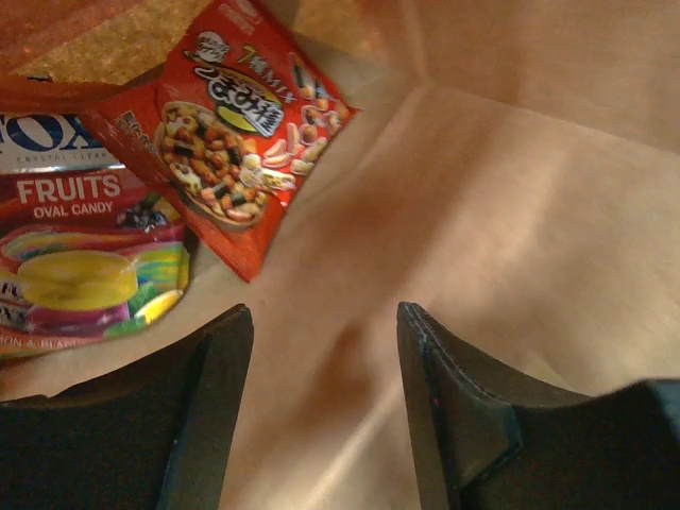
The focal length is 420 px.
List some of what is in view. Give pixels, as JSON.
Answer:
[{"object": "fruit candy packet", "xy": [90, 255]}, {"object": "red snack-mix packet", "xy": [239, 118]}]

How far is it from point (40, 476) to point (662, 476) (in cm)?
6.4

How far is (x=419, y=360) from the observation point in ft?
0.359

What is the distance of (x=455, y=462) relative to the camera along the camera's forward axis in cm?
7.7

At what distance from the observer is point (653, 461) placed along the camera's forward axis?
0.033 metres

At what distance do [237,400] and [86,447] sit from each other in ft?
0.246

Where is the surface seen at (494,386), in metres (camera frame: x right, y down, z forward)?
(0.028, 0.023, 0.076)

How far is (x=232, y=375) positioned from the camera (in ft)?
0.391

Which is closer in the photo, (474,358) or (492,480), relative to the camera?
(492,480)

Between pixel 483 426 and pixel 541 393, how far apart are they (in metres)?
0.015

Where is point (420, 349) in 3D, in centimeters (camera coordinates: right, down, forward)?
(2.0, 2.3, 10.7)

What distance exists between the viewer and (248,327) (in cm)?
13.9

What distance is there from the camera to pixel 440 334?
0.109m

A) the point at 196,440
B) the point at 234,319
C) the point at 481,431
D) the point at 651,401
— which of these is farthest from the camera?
the point at 234,319

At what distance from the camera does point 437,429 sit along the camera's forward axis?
9.0 cm

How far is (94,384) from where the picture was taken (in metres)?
0.079

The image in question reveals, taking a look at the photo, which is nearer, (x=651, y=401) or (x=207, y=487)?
(x=651, y=401)
